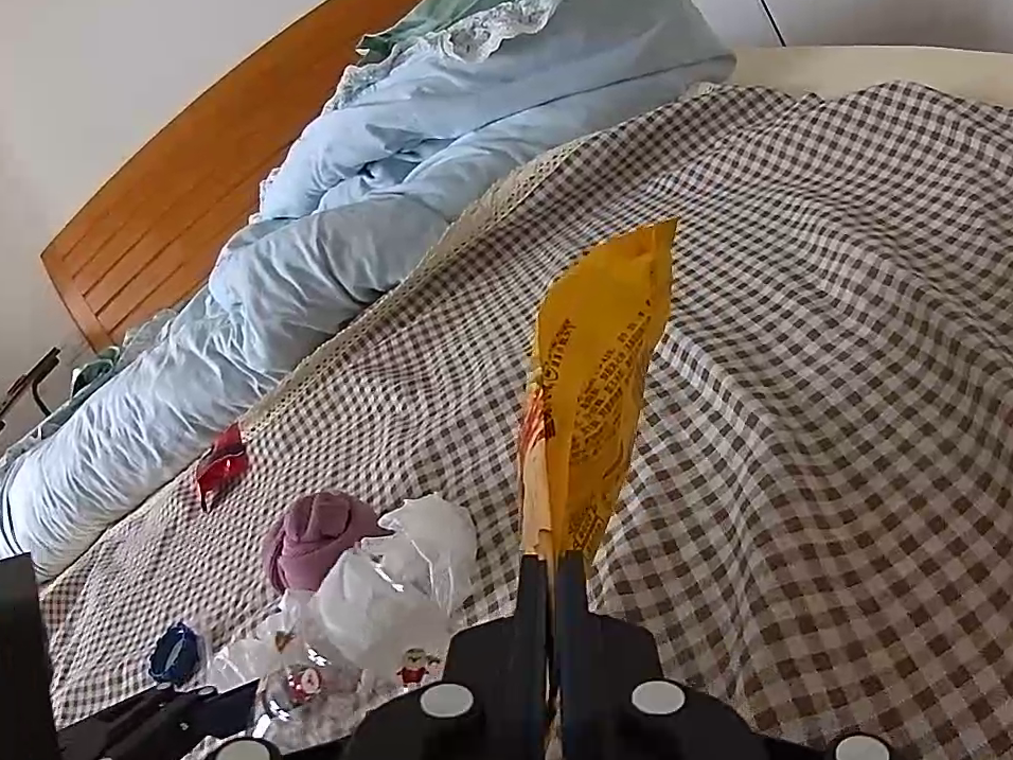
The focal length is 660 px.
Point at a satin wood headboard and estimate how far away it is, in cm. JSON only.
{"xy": [141, 245], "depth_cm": 166.6}
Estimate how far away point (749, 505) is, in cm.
24.7
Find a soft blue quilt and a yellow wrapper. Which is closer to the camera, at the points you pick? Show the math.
Soft blue quilt: at (418, 129), depth ≈ 69.9 cm
Yellow wrapper: at (606, 307), depth ≈ 13.7 cm
Depths: 13.7 < 69.9
Answer: yellow wrapper
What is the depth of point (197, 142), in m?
1.60
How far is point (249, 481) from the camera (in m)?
0.62
